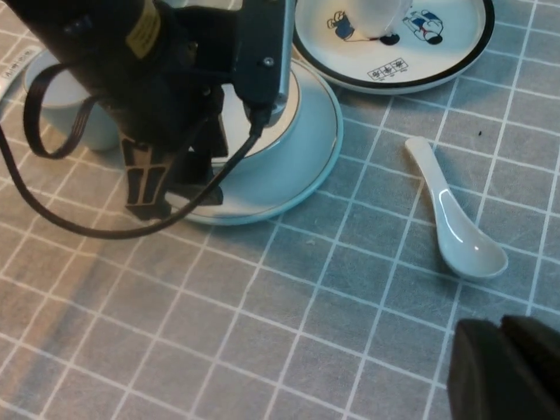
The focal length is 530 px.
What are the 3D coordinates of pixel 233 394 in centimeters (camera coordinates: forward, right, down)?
(35.9, -3.1, 12.5)

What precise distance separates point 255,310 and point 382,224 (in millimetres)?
119

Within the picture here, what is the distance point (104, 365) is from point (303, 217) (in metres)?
0.181

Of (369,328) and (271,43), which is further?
(369,328)

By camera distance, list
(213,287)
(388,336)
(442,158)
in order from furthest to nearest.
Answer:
(442,158)
(213,287)
(388,336)

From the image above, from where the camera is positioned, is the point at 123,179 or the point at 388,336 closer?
the point at 388,336

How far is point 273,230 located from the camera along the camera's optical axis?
418 millimetres

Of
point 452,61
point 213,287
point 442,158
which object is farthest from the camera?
point 452,61

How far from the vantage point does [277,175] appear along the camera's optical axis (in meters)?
0.431

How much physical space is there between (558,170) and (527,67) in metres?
0.112

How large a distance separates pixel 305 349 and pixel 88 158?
255 millimetres

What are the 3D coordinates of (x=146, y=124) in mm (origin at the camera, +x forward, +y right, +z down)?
(314, -78, -50)

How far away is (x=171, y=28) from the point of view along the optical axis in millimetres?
295

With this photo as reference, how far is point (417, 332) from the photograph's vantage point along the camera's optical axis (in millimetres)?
367

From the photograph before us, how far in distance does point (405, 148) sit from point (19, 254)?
0.325 m

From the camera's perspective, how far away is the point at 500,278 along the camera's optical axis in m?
0.381

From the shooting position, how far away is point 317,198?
0.429 meters

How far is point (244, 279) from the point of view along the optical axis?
15.77 inches

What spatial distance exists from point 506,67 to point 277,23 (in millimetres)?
275

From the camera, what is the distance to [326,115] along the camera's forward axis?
1.474ft

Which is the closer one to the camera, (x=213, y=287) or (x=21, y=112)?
(x=213, y=287)

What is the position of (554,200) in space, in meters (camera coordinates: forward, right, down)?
(0.407, 0.214, -0.007)

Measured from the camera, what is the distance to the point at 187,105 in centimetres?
32.4
